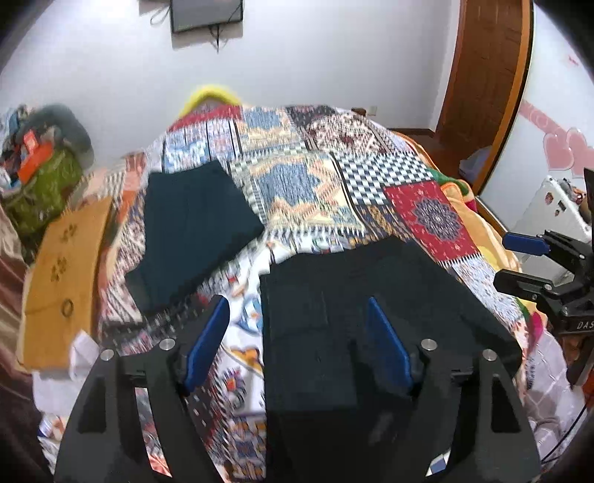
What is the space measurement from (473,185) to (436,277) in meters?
1.416

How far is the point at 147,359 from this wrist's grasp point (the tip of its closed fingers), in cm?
8.9

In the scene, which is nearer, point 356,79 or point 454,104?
point 356,79

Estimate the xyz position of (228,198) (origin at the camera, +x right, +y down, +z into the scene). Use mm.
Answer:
(-128, -77, 404)

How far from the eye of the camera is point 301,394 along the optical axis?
0.509ft

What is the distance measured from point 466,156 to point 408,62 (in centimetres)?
100.8

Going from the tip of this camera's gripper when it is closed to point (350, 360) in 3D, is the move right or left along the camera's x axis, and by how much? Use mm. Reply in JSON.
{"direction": "right", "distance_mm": 46}

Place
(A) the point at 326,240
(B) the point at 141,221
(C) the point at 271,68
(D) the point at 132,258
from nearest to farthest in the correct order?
(A) the point at 326,240 → (D) the point at 132,258 → (B) the point at 141,221 → (C) the point at 271,68

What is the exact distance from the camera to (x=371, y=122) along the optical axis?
1.980ft

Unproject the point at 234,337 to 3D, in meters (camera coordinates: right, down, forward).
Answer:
(-0.067, 0.101, 0.217)

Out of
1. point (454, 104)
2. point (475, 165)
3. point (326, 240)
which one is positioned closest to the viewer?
point (326, 240)

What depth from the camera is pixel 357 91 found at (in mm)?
1445

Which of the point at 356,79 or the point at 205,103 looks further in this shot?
the point at 356,79

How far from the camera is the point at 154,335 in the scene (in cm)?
26.8

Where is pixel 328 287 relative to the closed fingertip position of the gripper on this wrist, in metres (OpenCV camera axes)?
(0.031, 0.014, 0.100)

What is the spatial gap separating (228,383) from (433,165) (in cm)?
60.9

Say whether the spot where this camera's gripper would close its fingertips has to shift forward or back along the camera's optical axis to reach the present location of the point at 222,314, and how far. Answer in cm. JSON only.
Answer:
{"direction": "back", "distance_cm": 3.3}

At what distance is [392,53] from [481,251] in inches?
69.08

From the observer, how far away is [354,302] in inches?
8.58

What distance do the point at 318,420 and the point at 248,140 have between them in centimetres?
60.7

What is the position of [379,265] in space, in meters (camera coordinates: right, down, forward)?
(0.094, 0.030, 0.252)

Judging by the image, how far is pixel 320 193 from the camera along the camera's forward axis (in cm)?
39.5

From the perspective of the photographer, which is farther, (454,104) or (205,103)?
(454,104)

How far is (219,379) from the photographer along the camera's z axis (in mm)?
195

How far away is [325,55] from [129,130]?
1.365m

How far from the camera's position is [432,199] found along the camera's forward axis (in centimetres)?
44.0

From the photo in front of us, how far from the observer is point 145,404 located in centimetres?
18.9
